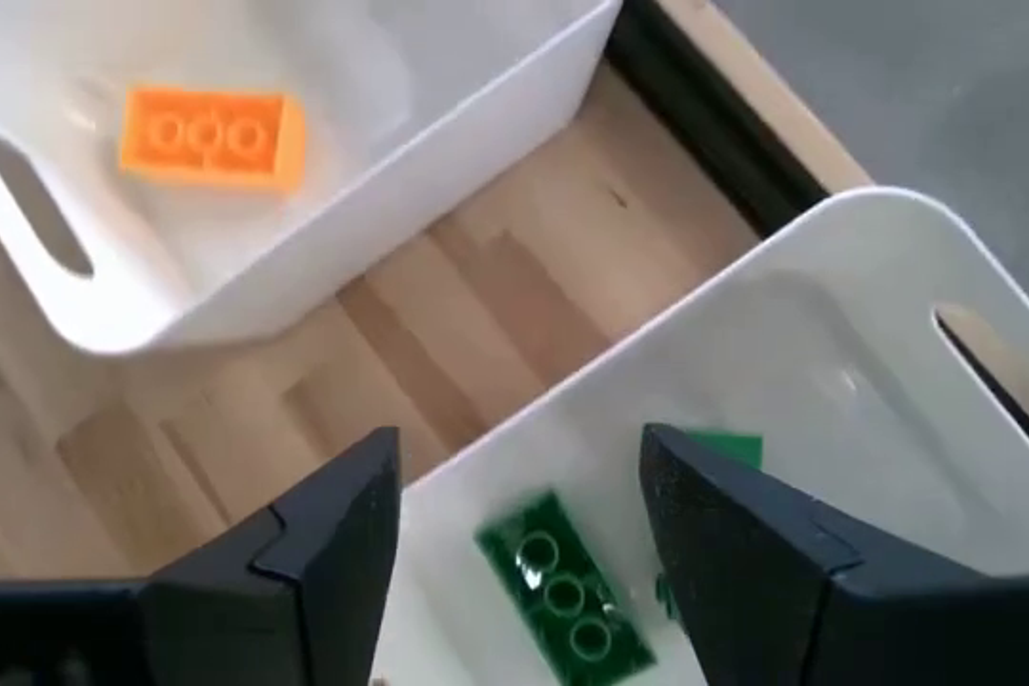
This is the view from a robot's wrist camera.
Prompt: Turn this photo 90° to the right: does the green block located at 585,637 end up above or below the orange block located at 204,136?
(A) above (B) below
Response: B

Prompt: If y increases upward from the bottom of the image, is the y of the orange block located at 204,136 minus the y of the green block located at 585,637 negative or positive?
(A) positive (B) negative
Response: A

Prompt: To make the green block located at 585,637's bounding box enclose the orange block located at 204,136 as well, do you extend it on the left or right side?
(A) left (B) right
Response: A

